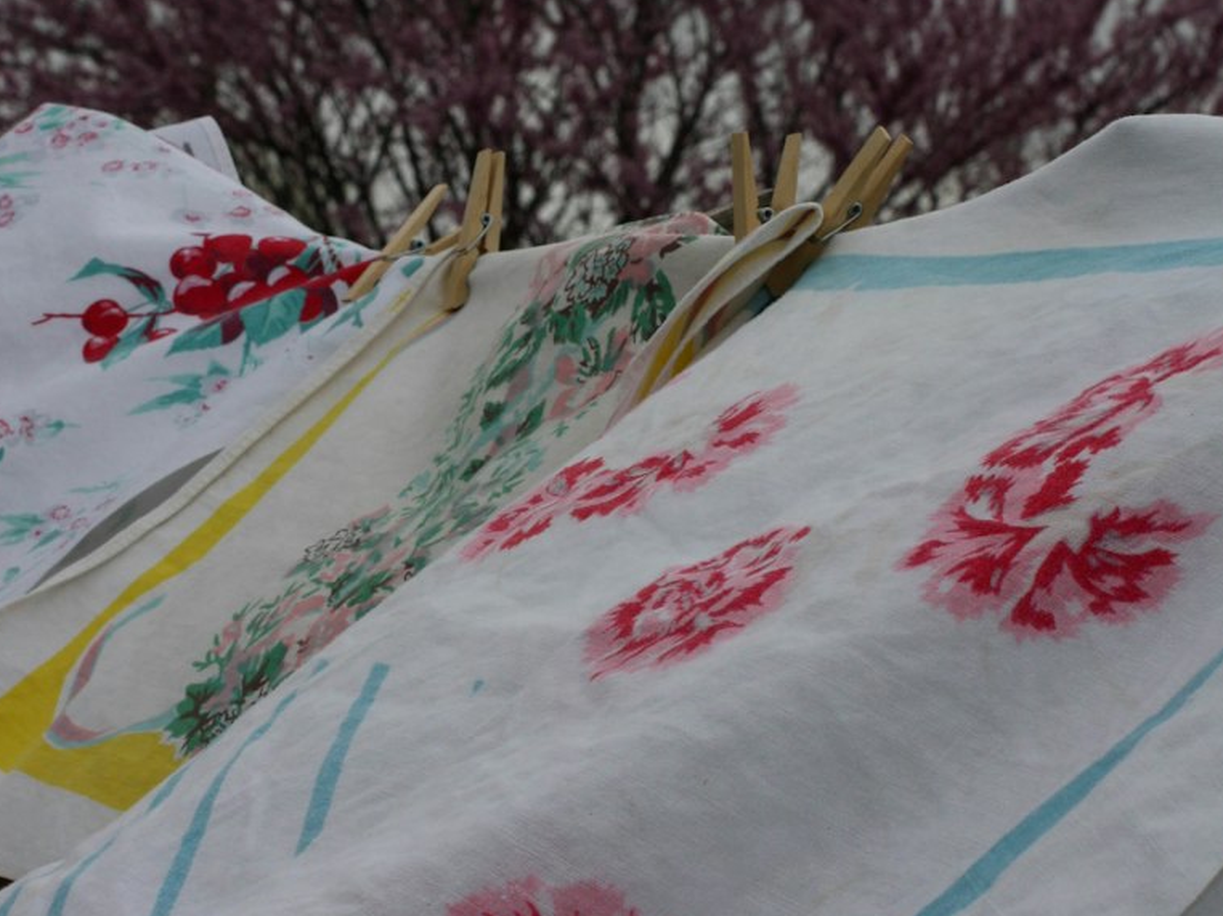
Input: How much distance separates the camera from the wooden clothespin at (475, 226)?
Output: ~141.1 cm
